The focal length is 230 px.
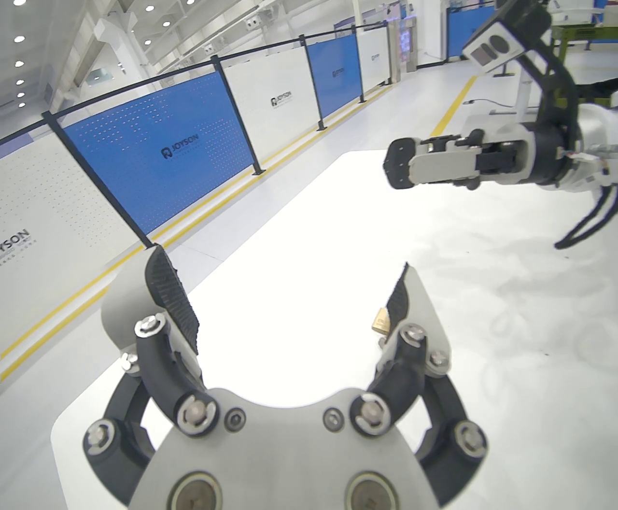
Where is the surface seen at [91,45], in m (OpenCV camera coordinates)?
(-3.093, -3.264, 3.108)

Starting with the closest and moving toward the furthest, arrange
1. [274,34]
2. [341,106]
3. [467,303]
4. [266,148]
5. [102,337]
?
[467,303] → [102,337] → [266,148] → [341,106] → [274,34]

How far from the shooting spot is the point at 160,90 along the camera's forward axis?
1.77 m

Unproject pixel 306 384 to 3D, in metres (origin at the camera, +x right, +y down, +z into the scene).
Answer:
(0.017, 0.151, 0.272)

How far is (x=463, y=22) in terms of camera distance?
3.59 meters

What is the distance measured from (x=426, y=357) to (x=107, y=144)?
224.0 centimetres

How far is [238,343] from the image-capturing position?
344 mm

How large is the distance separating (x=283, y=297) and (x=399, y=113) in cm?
360.2

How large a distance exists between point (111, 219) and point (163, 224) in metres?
0.46

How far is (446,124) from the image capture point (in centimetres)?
231.8

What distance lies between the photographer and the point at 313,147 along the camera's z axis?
2.91m

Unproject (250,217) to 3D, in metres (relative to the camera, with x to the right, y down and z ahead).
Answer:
(-0.363, -0.350, 1.997)

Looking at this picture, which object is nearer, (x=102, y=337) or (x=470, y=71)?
(x=102, y=337)

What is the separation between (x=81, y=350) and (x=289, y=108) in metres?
3.12

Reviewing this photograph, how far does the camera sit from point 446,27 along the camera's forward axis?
12.357ft

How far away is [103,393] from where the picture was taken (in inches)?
13.23

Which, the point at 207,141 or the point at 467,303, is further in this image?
the point at 207,141

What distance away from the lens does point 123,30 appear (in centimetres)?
321.4

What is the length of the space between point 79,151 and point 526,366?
2.30m

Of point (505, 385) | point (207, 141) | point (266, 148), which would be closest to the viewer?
point (505, 385)

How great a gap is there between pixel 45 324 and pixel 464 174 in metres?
2.43

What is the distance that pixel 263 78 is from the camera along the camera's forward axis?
8.031 ft

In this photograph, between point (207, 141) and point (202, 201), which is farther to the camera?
point (202, 201)
